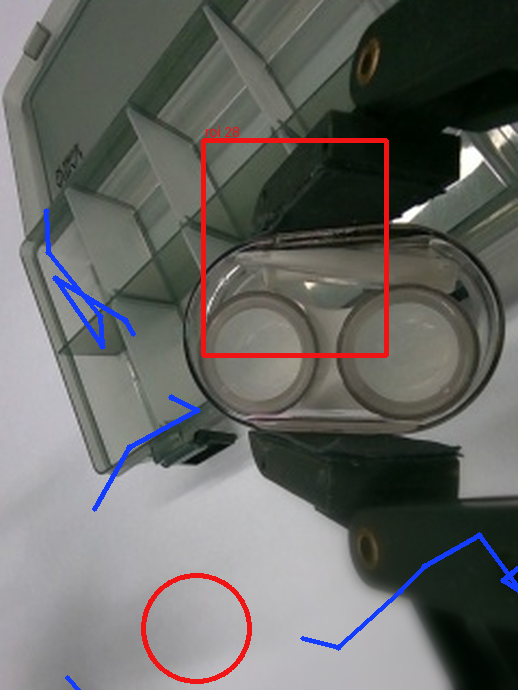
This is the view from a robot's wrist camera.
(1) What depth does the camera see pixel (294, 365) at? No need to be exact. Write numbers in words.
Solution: eighty-two millimetres
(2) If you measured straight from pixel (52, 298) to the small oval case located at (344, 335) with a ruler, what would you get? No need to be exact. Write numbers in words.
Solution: two hundred two millimetres
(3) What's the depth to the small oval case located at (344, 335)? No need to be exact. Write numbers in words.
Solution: seventy-eight millimetres
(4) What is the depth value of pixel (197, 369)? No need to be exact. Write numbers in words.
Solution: eighty-eight millimetres
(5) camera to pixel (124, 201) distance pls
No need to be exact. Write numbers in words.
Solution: two hundred fifty-two millimetres
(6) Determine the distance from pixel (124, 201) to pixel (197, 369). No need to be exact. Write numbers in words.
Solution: one hundred ninety-one millimetres
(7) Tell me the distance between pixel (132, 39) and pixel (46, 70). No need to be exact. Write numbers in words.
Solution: seventy-eight millimetres
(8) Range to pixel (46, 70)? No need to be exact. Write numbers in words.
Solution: two hundred ninety-nine millimetres
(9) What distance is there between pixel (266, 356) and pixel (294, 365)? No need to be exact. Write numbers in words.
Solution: five millimetres
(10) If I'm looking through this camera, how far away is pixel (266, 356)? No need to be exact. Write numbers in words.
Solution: eighty-three millimetres
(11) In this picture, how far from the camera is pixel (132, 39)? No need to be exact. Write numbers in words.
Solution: two hundred fifty-seven millimetres
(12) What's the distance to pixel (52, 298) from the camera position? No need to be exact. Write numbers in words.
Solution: two hundred forty millimetres
